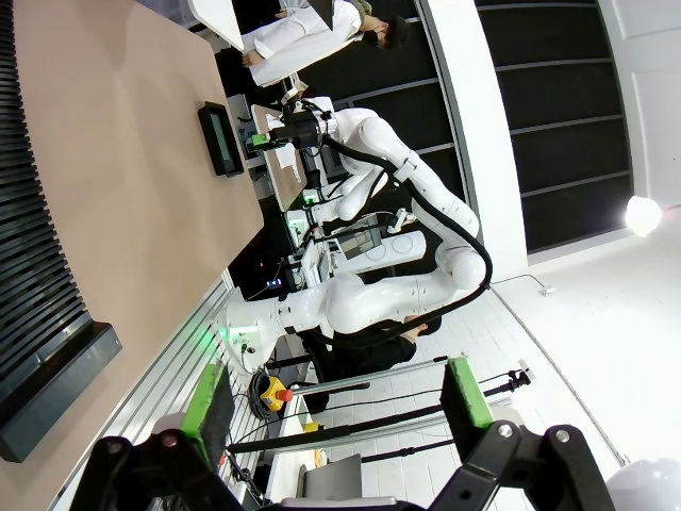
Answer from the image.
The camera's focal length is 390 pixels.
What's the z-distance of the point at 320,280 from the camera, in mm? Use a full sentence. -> The z-distance from the camera to the point at 320,280 is 2532 mm.
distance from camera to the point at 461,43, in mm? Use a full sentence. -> The depth of the point at 461,43 is 3896 mm.
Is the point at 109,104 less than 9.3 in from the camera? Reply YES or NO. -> NO
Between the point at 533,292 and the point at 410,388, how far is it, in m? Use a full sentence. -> The point at 410,388 and the point at 533,292 are 2.025 m apart.
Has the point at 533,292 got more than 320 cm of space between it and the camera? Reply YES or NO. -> YES
